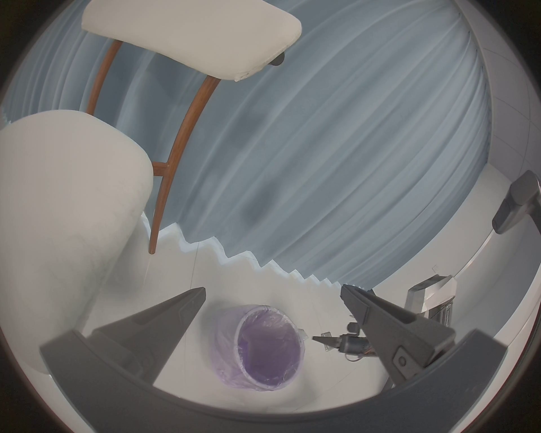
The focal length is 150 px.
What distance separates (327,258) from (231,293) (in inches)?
25.56

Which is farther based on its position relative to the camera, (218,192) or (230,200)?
(230,200)

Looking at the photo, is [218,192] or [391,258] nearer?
[218,192]

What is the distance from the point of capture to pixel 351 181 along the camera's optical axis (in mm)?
567

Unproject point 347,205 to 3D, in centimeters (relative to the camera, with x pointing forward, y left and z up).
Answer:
(70.0, -40.0, 6.3)

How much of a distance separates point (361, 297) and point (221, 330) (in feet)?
1.30

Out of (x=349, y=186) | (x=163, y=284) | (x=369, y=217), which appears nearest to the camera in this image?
(x=163, y=284)

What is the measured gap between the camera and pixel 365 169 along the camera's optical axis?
53.3cm

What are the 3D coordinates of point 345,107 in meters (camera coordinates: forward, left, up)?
(0.393, -0.256, 0.378)

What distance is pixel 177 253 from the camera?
0.56 meters

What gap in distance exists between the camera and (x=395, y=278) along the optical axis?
1.52 m

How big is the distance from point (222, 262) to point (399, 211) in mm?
1124

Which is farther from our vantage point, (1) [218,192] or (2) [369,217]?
(2) [369,217]

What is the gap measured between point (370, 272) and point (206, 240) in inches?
59.74

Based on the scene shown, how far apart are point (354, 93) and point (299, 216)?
1.833 feet

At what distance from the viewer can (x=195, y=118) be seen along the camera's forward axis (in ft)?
0.80

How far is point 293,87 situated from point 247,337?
0.76 metres

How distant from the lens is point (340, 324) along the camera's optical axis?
2.965 ft

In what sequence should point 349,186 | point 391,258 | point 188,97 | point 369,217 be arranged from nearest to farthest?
point 188,97, point 349,186, point 369,217, point 391,258

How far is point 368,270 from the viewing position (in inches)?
48.03

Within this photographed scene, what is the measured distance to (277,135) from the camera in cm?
42.7

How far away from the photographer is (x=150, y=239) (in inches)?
16.61

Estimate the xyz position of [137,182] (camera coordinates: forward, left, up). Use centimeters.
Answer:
(15.5, 18.5, 4.8)
